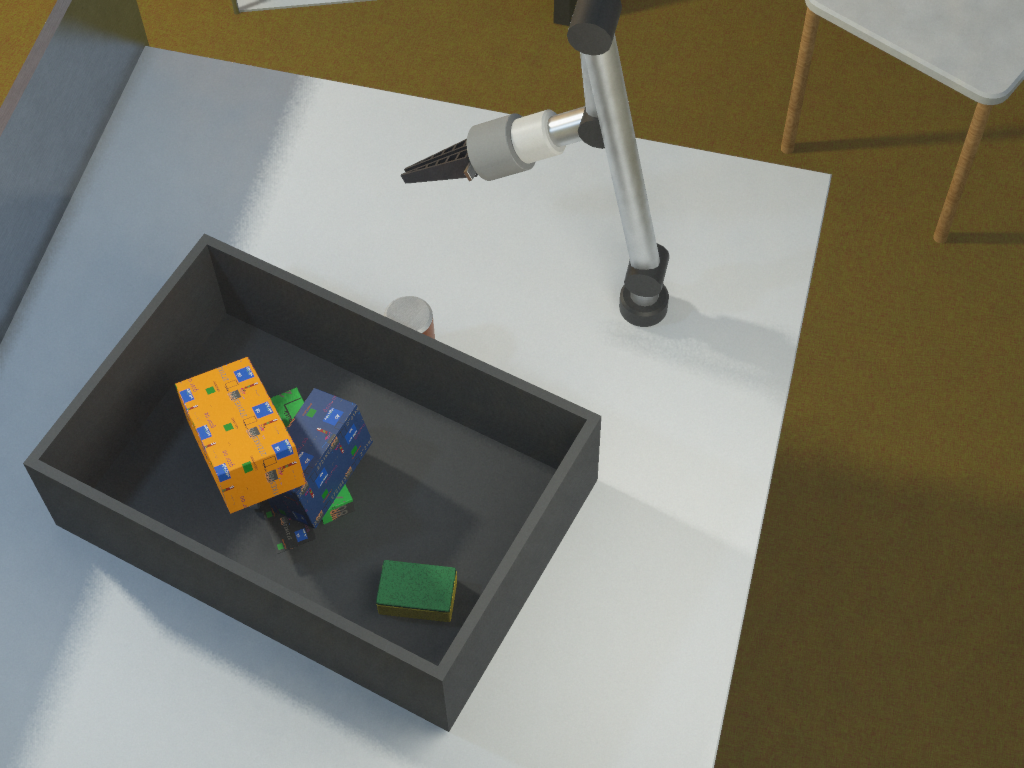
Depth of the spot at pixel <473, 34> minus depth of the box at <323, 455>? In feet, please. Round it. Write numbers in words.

five feet

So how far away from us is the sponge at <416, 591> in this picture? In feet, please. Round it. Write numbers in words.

seven feet

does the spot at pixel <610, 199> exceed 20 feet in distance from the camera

no

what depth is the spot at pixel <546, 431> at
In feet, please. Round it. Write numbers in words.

seven feet

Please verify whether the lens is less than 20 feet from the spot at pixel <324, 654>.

yes

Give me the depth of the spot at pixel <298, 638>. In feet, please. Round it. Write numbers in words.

seven feet

